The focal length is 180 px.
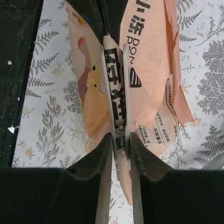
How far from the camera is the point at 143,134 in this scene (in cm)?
18.9

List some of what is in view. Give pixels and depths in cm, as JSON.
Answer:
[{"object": "clip", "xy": [109, 103], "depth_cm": 13.2}, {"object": "bag", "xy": [147, 60], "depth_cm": 17.1}]

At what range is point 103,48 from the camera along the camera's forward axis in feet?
0.412

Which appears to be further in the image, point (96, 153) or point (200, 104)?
point (200, 104)

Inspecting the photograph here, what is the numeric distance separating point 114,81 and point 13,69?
0.207 meters

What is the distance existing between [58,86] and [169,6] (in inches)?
7.13

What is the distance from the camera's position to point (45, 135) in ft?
0.925

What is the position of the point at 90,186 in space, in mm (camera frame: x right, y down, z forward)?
(-5, 19, 46)

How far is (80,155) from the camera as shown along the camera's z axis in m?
0.288

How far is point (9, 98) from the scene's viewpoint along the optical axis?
0.277 m

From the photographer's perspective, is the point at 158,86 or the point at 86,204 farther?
the point at 158,86

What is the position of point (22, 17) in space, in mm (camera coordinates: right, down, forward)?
(-125, -134, 267)

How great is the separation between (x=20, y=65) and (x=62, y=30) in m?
0.079

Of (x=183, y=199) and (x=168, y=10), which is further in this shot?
(x=168, y=10)

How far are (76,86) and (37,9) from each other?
0.120 m

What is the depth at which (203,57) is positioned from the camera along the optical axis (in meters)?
0.285

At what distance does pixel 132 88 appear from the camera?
0.150 m

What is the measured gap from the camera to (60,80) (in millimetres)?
276
